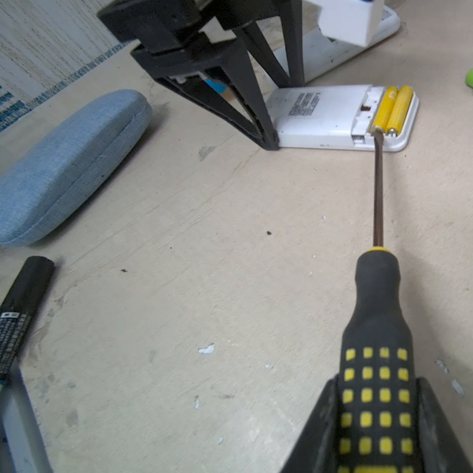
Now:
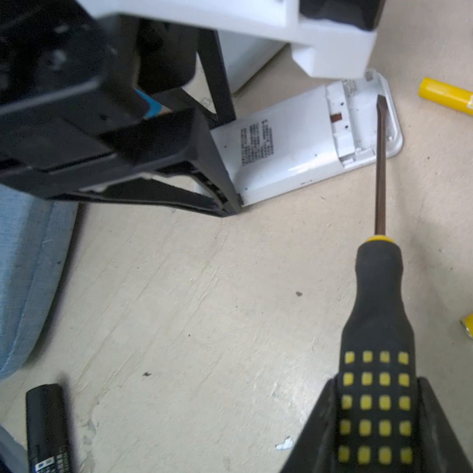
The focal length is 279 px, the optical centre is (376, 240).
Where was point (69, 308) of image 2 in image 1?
[92, 211]
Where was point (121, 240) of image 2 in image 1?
[154, 172]
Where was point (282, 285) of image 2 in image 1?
[258, 225]
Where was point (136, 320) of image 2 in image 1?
[137, 229]
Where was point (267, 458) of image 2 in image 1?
[187, 358]
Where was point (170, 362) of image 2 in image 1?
[146, 265]
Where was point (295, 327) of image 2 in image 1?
[255, 257]
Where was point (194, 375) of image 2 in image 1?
[160, 279]
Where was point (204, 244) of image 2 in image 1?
[213, 186]
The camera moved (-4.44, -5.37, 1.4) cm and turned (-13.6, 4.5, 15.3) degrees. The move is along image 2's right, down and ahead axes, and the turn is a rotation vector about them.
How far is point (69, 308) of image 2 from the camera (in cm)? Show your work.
Same point in image 1: (92, 211)
Lens distortion: small, but non-square pixels can throw off triangulation
Estimated depth ≈ 19.9 cm
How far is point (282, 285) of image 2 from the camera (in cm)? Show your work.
Same point in image 1: (258, 225)
Lens distortion: small
Without the rotation = (258, 225) rotated by (13.6, -4.5, -15.3) degrees = (219, 193)
Parallax in y = 193 - 285 = -92 px
Pixels from centre = 193 - 240 = -47 px
Depth = (focal length × move down - pixels from centre × move ahead) / parallax = (279 × (-5.37) - (-47) × 1.4) / (-92) = (-1498.23 - (-65.8)) / (-92) = -1432.43 / (-92) = 15.6 cm
